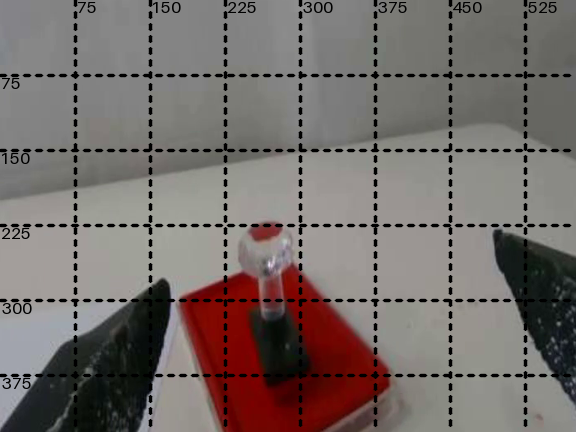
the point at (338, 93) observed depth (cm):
54.4
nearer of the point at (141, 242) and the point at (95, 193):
point at (141, 242)
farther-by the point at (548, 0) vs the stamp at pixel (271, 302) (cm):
31.4
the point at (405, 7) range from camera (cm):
51.7
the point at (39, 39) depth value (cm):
50.3
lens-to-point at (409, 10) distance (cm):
51.8
